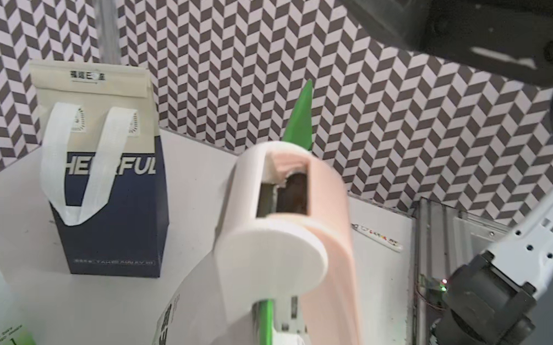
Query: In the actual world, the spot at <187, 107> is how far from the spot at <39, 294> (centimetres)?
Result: 47.9 cm.
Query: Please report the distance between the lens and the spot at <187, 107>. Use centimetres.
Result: 82.4 cm.
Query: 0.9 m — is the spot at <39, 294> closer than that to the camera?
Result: Yes.
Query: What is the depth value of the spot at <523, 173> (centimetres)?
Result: 67.7 cm.
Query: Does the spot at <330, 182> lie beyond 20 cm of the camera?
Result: No.
